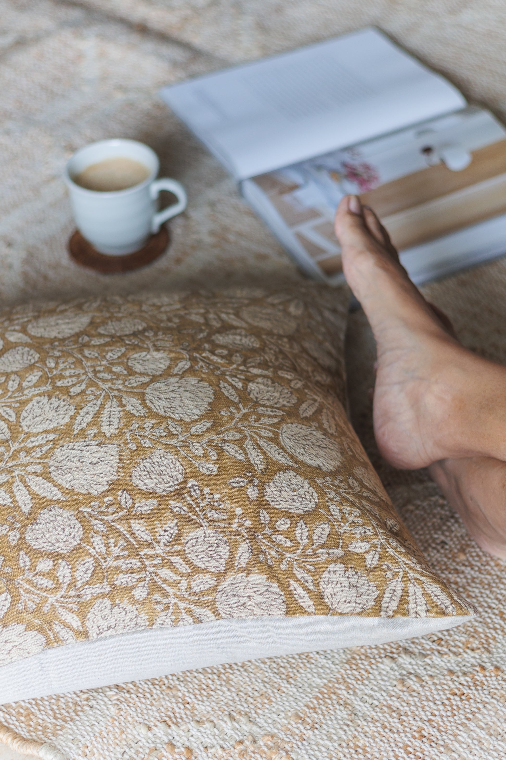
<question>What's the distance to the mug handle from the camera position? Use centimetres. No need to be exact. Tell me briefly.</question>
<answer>Somewhere near 92 centimeters.</answer>
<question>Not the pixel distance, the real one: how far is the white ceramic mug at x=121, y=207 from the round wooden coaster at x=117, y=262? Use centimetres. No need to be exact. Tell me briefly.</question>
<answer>8 centimeters</answer>
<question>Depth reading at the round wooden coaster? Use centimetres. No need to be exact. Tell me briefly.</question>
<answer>The camera is 94 centimeters from the round wooden coaster.</answer>
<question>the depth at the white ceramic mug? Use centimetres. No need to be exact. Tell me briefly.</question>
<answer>That's 87 centimeters.</answer>
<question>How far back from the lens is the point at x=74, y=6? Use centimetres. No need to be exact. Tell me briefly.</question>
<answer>I'd estimate 124 centimeters.</answer>
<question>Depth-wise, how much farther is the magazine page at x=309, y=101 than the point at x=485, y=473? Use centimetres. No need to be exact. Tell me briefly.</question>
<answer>32 centimeters behind.</answer>
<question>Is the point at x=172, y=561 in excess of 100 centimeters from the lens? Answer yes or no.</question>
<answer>No.</answer>
